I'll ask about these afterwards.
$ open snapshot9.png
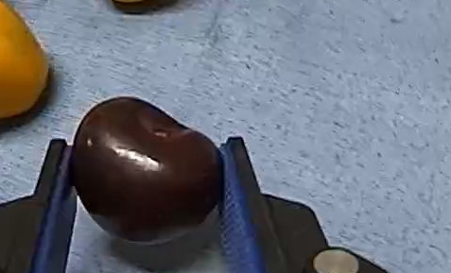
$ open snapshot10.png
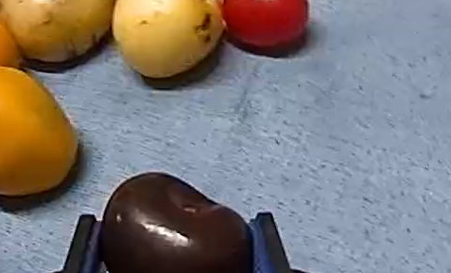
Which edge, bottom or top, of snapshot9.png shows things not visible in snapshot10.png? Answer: Bottom
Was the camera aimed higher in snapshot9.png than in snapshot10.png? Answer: No
